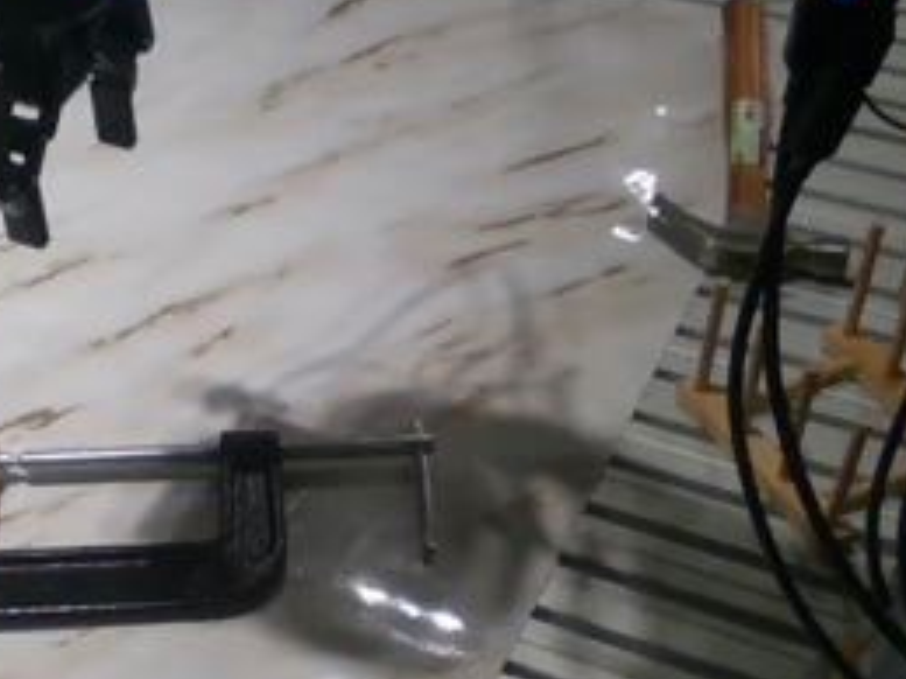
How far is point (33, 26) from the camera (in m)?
0.720
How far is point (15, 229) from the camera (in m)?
0.788
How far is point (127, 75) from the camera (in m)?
0.820
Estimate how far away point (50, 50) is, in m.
0.750
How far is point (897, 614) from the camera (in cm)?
70.3
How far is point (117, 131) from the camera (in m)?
0.850
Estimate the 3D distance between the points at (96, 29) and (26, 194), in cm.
8.4
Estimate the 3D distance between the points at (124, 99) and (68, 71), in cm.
7.9
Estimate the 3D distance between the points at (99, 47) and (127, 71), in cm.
4.6
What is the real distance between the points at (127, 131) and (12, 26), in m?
0.133
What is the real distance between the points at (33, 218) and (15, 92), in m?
0.061
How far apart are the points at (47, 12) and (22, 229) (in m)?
0.112
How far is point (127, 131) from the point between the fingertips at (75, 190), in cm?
4.5
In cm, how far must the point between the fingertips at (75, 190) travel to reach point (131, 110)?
5.2
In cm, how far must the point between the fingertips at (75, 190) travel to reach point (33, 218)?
5.2
